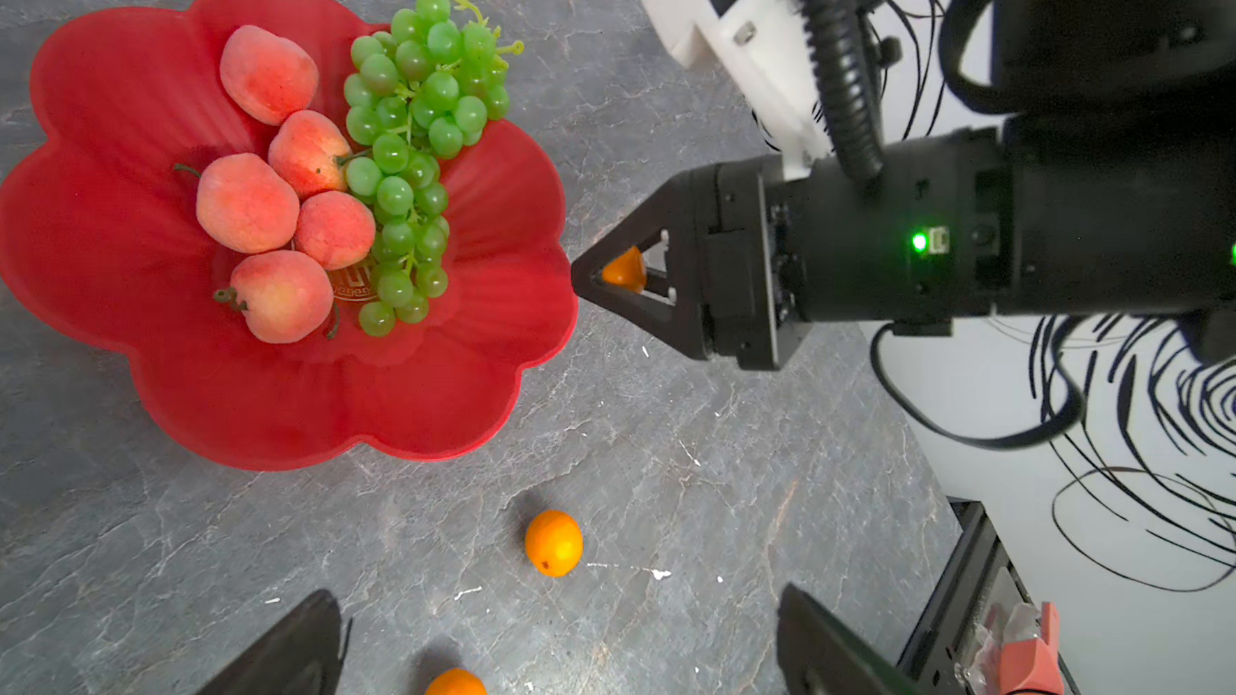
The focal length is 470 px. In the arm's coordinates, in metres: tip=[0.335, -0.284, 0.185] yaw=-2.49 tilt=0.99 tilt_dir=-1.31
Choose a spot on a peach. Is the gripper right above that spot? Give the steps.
Peach: at (269, 72)
Spot straight below the gripper: (383, 581)
Error right in the picture ≈ -0.097 m
Error up in the picture ≈ 0.217 m
Picture right, in the arm's axes = (cos(yaw), sin(yaw)) = (cos(-2.49), sin(-2.49)) = (-0.795, -0.606)
Picture up, in the arm's axes = (-sin(yaw), cos(yaw)) = (0.606, -0.795)
Move = error right * picture right + error up * picture up = -0.097 * (-0.795, -0.606) + 0.217 * (0.606, -0.795) = (0.209, -0.114) m
Target = tip + move = (0.335, -0.284) + (0.209, -0.114) = (0.544, -0.398) m
Length of the move = sqrt(0.209^2 + (-0.114)^2) = 0.238 m
Lined up (within 0.02 m)? 0.238 >= 0.02, so no
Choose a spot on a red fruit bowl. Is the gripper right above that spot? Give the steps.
Red fruit bowl: at (107, 258)
Spot straight below the gripper: (383, 581)
Error right in the picture ≈ -0.135 m
Error up in the picture ≈ 0.117 m
Picture right, in the arm's axes = (cos(yaw), sin(yaw)) = (cos(-2.49), sin(-2.49)) = (-0.795, -0.606)
Picture up, in the arm's axes = (-sin(yaw), cos(yaw)) = (0.606, -0.795)
Move = error right * picture right + error up * picture up = -0.135 * (-0.795, -0.606) + 0.117 * (0.606, -0.795) = (0.178, -0.011) m
Target = tip + move = (0.335, -0.284) + (0.178, -0.011) = (0.513, -0.295) m
Length of the move = sqrt(0.178^2 + (-0.011)^2) = 0.178 m
Lined up (within 0.02 m)? 0.178 >= 0.02, so no
